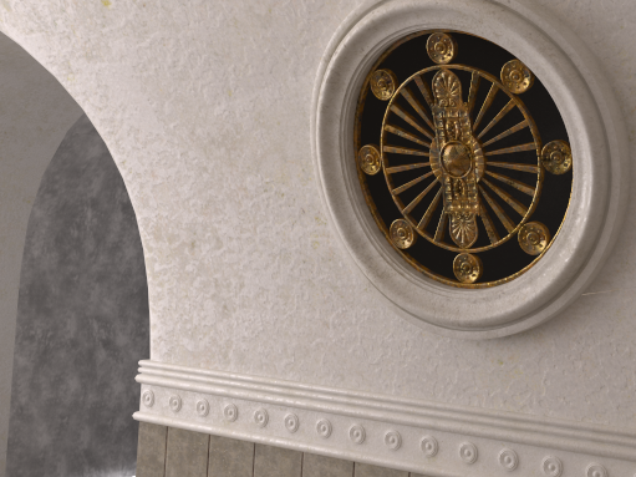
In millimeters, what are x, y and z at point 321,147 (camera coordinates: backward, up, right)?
(-3974, 328, 15)

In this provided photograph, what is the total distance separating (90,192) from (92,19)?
337 cm

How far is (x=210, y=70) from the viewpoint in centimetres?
433

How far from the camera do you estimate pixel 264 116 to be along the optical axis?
4.24 metres

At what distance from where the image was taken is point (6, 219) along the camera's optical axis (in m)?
7.44

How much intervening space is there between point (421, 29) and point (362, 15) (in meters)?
0.24

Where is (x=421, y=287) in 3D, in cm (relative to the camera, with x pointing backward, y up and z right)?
(-386, -17, 36)

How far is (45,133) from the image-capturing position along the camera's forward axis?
7259 mm

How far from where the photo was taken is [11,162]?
7.25m

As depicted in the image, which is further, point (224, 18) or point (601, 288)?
point (224, 18)

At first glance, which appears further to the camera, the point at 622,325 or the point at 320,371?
the point at 320,371

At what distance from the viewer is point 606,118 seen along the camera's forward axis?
3.29 m

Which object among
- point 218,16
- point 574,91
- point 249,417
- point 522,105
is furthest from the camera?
point 249,417

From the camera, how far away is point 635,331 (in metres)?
3.44

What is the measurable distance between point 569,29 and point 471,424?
4.58ft

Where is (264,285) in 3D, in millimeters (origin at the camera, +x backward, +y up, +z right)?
(-4421, -187, -211)

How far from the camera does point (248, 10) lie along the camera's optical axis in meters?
4.08

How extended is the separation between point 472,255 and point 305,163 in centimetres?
79

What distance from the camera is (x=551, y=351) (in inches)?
143

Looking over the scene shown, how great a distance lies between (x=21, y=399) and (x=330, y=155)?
14.5 ft

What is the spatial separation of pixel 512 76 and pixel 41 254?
4942 mm

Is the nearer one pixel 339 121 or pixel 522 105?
pixel 522 105

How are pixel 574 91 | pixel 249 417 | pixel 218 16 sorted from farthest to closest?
pixel 249 417 > pixel 218 16 > pixel 574 91
